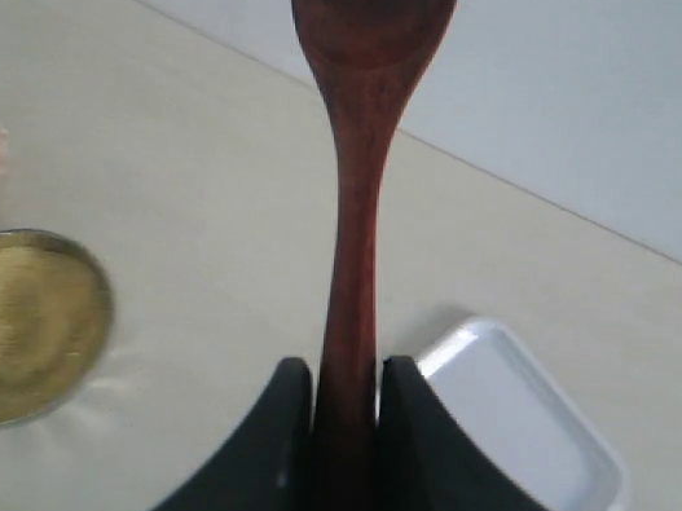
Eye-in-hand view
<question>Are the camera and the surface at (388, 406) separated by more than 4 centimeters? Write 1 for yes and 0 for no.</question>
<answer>1</answer>
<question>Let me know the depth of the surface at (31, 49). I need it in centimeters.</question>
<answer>Around 59.5 centimeters</answer>
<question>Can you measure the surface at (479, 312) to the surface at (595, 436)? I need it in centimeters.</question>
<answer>Around 13.6 centimeters</answer>
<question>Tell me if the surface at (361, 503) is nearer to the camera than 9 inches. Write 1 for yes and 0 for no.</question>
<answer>1</answer>
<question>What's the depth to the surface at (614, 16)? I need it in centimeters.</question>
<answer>Around 42.8 centimeters</answer>
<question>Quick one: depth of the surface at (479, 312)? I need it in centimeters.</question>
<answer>Around 57.0 centimeters</answer>
